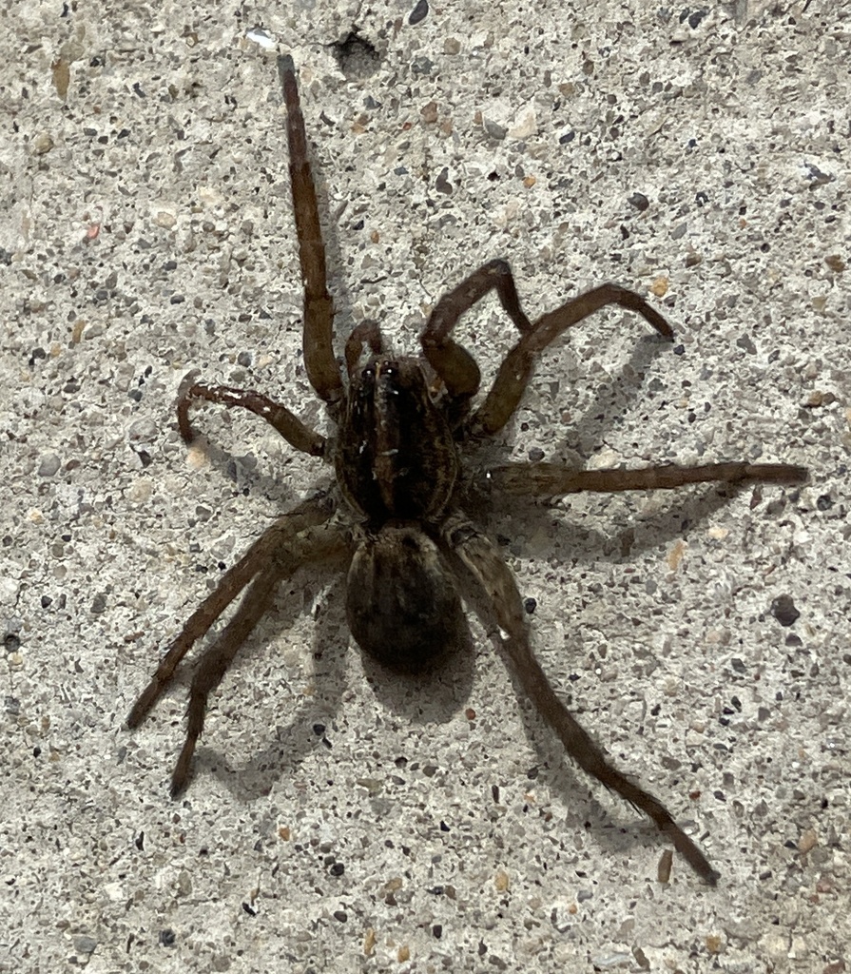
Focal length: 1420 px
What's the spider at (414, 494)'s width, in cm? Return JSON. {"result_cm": 4.1}
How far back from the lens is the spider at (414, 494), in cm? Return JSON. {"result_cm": 8.6}
